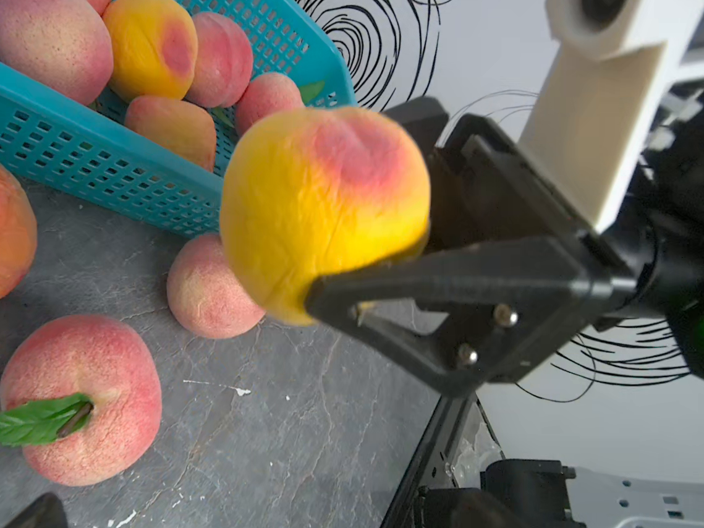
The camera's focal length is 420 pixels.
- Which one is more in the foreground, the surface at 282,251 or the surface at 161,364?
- the surface at 282,251
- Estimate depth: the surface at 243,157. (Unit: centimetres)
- around 13.6 cm
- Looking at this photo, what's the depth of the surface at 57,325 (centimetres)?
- around 17.4 cm
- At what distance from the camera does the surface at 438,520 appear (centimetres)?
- around 45.3 cm
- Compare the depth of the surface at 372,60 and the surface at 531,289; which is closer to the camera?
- the surface at 531,289
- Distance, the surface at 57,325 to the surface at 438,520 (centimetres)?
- around 42.1 cm
